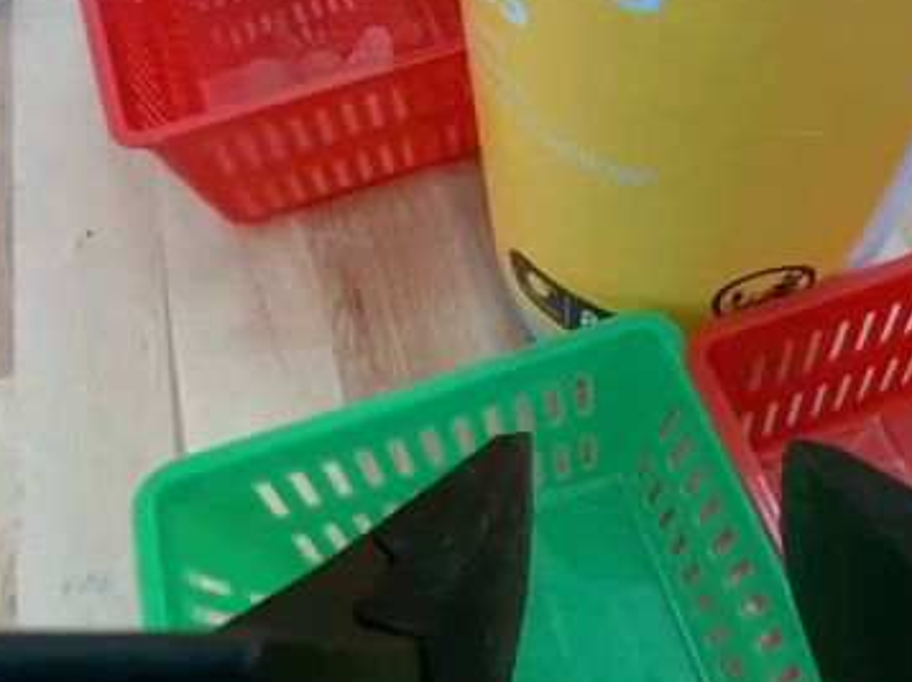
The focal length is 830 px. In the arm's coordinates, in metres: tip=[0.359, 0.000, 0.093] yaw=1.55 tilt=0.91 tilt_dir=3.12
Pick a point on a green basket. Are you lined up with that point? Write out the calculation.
Green basket: at (665, 655)
Where the gripper would land if it went straight down: (623, 626)
Error right in the image: about 0.010 m
Error up in the image: about -0.007 m
Image right, in the arm's axes = (cos(yaw), sin(yaw)) = (cos(1.55), sin(1.55)) = (0.021, 1.000)
Image up, in the arm's axes = (-sin(yaw), cos(yaw)) = (-1.000, 0.021)
Move = error right * image right + error up * image up = 0.010 * (0.021, 1.000) + (-0.007) * (-1.000, 0.021) = (0.007, 0.010) m
Target = tip + move = (0.359, 0.000) + (0.007, 0.010) = (0.366, 0.010) m
Length of the move = sqrt(0.007^2 + 0.010^2) = 0.012 m
Lined up (within 0.02 m)? 0.012 < 0.02, so yes
